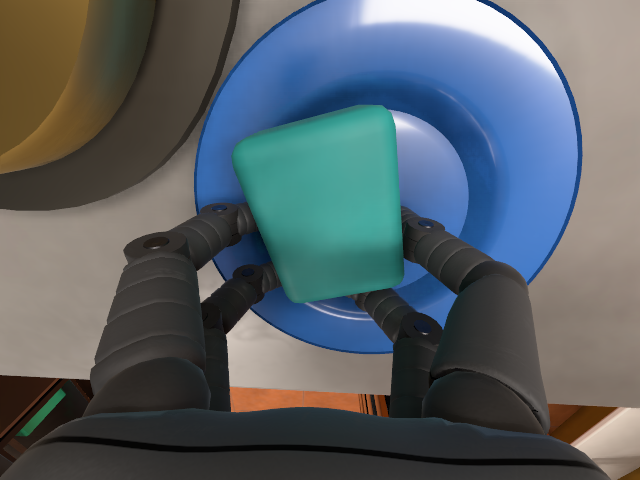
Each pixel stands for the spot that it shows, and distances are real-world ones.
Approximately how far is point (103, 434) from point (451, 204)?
0.15 metres

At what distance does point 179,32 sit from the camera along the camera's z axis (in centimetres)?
9.9

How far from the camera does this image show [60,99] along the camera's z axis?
8.9cm

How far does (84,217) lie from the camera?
0.15 meters

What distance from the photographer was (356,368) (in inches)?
8.90

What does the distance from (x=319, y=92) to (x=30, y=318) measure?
301mm

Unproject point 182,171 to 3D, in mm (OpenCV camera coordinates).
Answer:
(-82, -41, 137)

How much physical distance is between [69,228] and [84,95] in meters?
0.11

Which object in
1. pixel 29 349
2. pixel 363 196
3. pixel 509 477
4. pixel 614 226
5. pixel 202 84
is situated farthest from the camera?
pixel 29 349

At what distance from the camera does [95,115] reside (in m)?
0.10

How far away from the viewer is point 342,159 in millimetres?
78

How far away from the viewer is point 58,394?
59.13 inches

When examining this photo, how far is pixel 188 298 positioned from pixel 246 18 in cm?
12.3

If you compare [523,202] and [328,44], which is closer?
[328,44]

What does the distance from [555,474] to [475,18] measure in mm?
128

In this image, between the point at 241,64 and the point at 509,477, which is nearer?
the point at 509,477

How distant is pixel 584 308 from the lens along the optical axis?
18.3 cm

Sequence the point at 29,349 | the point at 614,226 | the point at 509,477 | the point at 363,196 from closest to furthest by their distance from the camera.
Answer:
1. the point at 509,477
2. the point at 363,196
3. the point at 614,226
4. the point at 29,349

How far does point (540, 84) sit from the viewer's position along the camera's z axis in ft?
0.30

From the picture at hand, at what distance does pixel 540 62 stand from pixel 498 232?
0.07m

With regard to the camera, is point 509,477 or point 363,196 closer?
point 509,477

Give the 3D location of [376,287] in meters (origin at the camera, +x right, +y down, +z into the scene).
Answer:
(0.026, 0.022, 0.107)

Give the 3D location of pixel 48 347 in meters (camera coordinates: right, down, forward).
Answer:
(-0.258, 0.102, 0.219)
